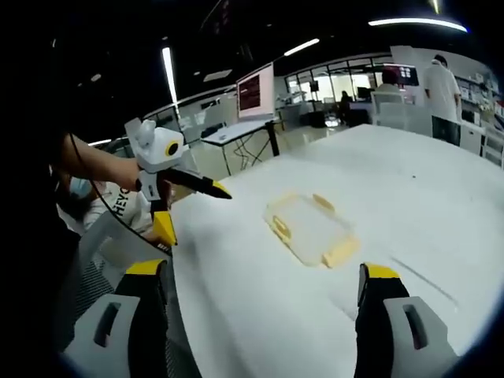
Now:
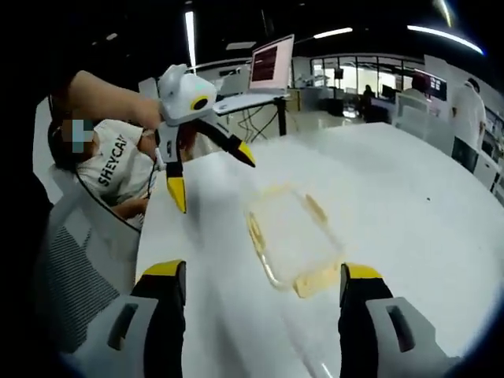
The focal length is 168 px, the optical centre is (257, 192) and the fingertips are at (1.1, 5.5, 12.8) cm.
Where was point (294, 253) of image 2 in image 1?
[315, 238]
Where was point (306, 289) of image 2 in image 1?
[333, 259]
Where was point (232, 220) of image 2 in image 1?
[256, 227]
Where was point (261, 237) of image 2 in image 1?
[288, 230]
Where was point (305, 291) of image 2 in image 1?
[332, 261]
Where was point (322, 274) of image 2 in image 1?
[343, 246]
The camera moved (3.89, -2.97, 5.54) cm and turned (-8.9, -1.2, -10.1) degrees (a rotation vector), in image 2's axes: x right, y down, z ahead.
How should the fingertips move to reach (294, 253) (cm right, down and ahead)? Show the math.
Same point in image 1: (315, 238)
Lens distortion: small
Without the rotation = (315, 238) rotated by (8.9, 1.2, 10.1) degrees = (310, 221)
Parallax in y = 221 − 253 = -32 px
Pixels from centre = 221 − 192 = 29 px
Depth = (focal length × move down − pixels from centre × move ahead) ÷ parallax = (168 × (-2.97) − 29 × 5.54) ÷ (-32) = (-498.96 − 160.66) ÷ (-32) = -659.62 ÷ (-32) = 20.6 cm
Right of the camera ≈ 4.8 cm
Down from the camera ≈ 8.0 cm
From the fingertips = (right, down, depth) − fingertips = (4.8, 8.0, 20.6) − (1.1, 5.5, 12.8) = (3.7, 2.5, 7.8) cm
Is that point where the fingertips would close? no
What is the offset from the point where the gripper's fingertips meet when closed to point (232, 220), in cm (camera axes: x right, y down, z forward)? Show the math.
Same point in image 1: (256, 227)
Lens distortion: small
Without the rotation = (256, 227) rotated by (8.9, 1.2, 10.1) degrees = (256, 200)
Parallax in x = 256 − 232 = 24 px
Pixels from centre = 256 − 257 = -1 px
Depth = (focal length × move right − pixels from centre × move ahead) ÷ parallax = (168 × 3.89 − (-1) × 5.54) ÷ 24 = (653.52 − (-5.54)) ÷ 24 = 659.06 ÷ 24 = 27.5 cm
Right of the camera ≈ -4.2 cm
Down from the camera ≈ 4.7 cm
From the fingertips = (right, down, depth) − fingertips = (-4.2, 4.7, 27.5) − (1.1, 5.5, 12.8) = (-5.3, -0.8, 14.7) cm
Is that point where the fingertips would close? no
